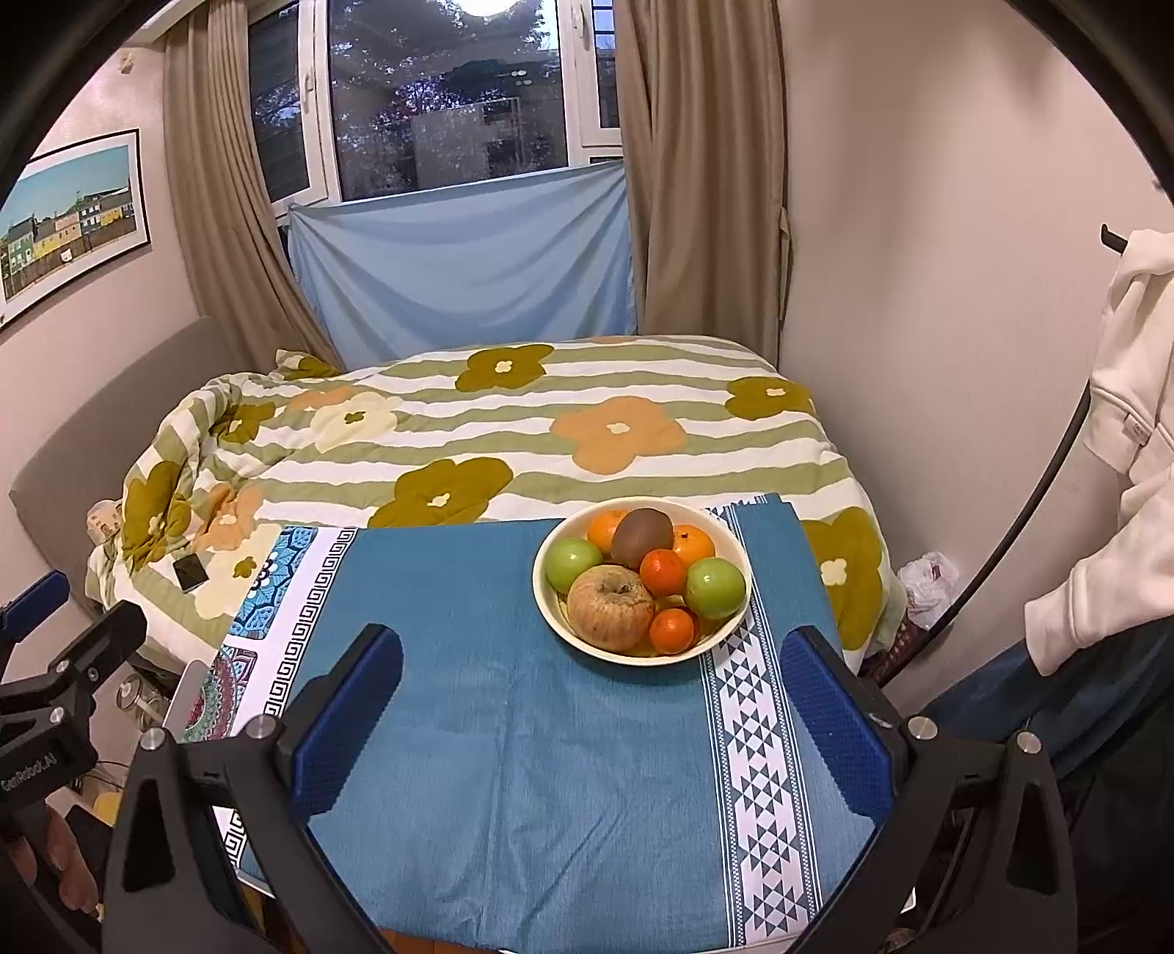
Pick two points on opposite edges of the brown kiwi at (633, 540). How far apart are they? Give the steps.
True span ~ 6.1 cm
Endpoints: (610, 555), (669, 518)
Apparent span = sqrt((669 - 610)**2 + (555 - 518)**2) = 70 px
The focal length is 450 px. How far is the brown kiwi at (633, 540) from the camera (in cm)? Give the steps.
Depth = focal length * true span / apparent span = 450 * 6.1 / 70 = 39.2 cm
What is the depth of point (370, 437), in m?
1.027
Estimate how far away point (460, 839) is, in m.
0.252
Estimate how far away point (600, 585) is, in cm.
34.8
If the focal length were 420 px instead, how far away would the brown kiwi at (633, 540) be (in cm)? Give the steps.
Depth = focal length * true span / apparent span = 420 * 6.1 / 70 = 36.6 cm
